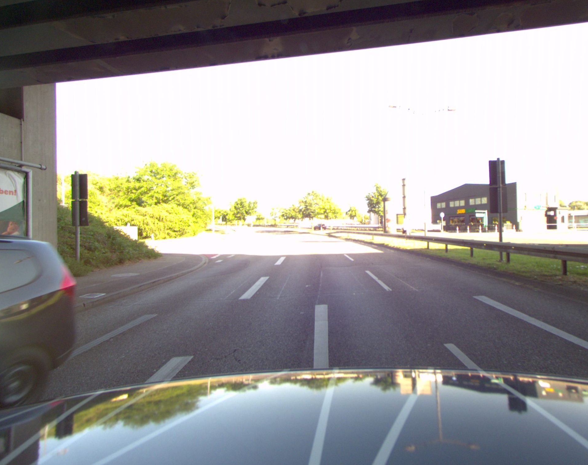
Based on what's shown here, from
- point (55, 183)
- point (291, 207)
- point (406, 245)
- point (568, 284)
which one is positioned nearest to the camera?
point (568, 284)

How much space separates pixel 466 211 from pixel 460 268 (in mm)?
44045

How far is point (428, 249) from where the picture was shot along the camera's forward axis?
537 inches

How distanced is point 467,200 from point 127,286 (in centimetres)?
5064

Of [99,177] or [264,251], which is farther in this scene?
[99,177]

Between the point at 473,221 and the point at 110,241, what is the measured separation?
55.4 metres

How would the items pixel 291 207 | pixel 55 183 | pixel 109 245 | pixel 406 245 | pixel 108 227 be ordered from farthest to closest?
pixel 291 207, pixel 108 227, pixel 406 245, pixel 109 245, pixel 55 183

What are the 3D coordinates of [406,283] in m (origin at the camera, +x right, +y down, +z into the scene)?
(3.17, 1.42, 7.44)

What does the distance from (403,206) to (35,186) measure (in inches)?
850

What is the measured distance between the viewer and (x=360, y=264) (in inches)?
466

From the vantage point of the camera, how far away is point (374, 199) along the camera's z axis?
173ft

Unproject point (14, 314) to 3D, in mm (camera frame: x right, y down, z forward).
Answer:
(-2390, 711, 2889)

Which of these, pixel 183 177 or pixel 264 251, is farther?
pixel 183 177

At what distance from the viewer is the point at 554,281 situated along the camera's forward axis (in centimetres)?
578

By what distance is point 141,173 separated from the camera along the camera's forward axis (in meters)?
57.1

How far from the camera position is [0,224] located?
8.20m

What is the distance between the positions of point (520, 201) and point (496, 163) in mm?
38144

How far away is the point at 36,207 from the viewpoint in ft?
29.9

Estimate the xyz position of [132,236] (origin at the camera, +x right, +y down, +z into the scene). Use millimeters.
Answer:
(-10083, 263, 19965)

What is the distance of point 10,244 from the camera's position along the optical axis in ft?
27.6

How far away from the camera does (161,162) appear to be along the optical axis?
57345 millimetres

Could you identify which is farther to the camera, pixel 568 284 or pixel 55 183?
pixel 55 183

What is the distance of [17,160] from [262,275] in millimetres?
7307
